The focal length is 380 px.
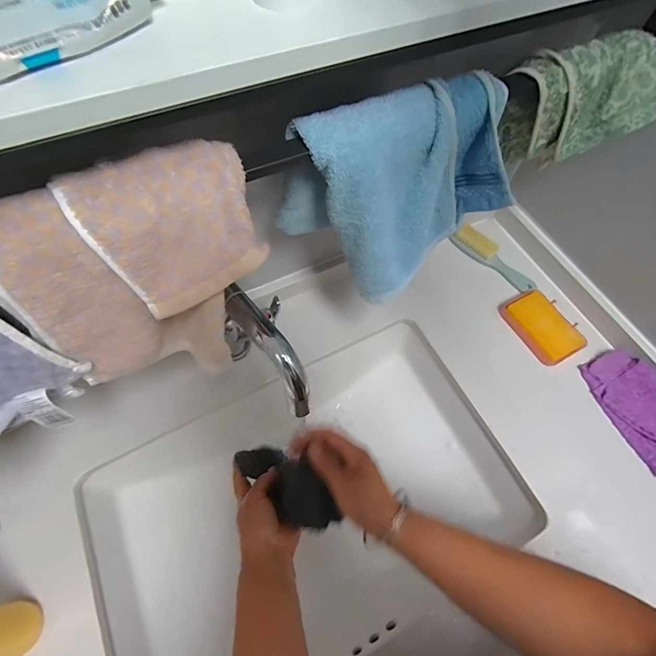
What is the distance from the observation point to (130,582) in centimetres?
49.4

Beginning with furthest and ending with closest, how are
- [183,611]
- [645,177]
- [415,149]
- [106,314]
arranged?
[645,177]
[183,611]
[415,149]
[106,314]

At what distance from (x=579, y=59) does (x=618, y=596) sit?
456 millimetres

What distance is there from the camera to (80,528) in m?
0.46

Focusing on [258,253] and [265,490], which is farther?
[265,490]

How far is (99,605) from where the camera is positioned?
0.43 meters

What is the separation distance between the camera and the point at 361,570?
523 millimetres

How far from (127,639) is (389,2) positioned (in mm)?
674

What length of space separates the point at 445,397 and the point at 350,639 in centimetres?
34.1

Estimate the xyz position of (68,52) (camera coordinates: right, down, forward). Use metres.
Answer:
(-0.135, -0.143, 0.200)

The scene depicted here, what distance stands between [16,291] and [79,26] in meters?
0.15

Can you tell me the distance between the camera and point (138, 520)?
1.809ft

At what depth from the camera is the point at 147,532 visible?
0.55 meters

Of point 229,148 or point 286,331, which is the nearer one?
point 229,148

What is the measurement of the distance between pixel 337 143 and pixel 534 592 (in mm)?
394

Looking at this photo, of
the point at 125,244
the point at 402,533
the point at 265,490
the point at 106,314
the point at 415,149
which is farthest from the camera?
the point at 265,490

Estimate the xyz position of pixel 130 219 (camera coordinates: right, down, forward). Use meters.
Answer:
(-0.124, -0.068, 0.242)

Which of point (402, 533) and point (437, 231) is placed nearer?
point (402, 533)

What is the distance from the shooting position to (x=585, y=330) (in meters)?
0.61

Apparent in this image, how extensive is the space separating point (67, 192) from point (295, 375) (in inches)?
7.82

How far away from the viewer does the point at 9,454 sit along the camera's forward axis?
490mm

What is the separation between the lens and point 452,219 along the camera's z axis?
16.24 inches

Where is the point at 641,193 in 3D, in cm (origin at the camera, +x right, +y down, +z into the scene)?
(51.6, -22.2, 63.1)
